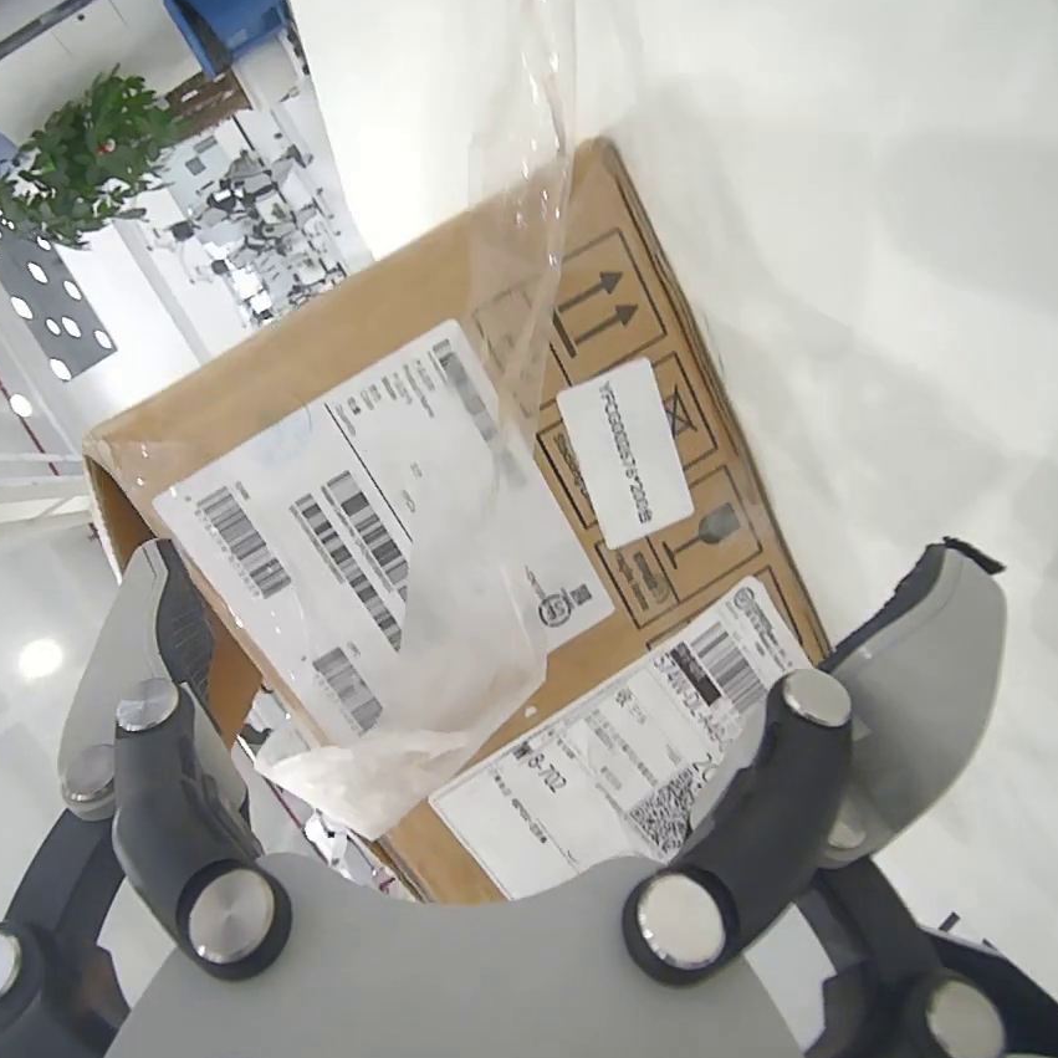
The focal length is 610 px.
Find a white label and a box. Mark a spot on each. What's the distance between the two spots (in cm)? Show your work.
White label: at (614, 417), depth ≈ 19.5 cm
Box: at (621, 307), depth ≈ 19.5 cm
Gap in the image plane ≈ 3.5 cm
Depth gap = 19.5 - 19.5 = 0.0 cm
Total distance = √(gap in the image plane² + depth gap²) = √(3.5² + 0.0²) = 3.5 cm
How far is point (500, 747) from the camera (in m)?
0.19
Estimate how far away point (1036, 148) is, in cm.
9.6
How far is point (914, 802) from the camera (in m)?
0.08
